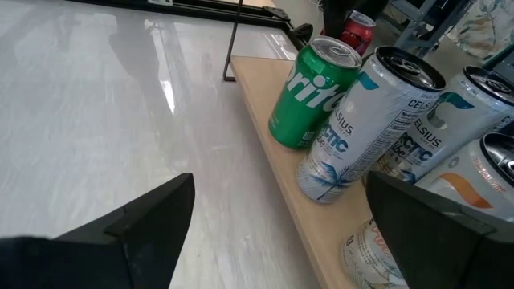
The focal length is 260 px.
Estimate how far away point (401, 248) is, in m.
0.09
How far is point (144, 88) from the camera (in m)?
0.39
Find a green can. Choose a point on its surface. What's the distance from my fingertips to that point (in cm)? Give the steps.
Where the fingertips would meet: pixel (280, 186), depth ≈ 10.9 cm
Green can: pixel (324, 73), depth ≈ 24.8 cm
Forward = object depth - fingertip depth = 24.8 - 10.9 = 13.9 cm
Right of the fingertips ≈ 5.5 cm
Down from the fingertips ≈ -8.5 cm
Distance = √(forward² + right² + down²) = √(13.9² + 5.5² + (-8.5)²) = 17.2 cm
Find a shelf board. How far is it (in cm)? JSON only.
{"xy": [327, 223], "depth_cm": 26.6}
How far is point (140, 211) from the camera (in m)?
0.07
